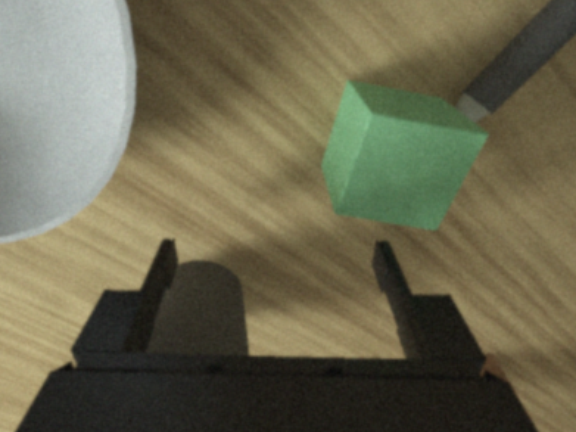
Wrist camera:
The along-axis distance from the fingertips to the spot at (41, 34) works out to 0.024m.
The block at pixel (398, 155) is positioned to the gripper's right.
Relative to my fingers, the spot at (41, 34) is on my left.
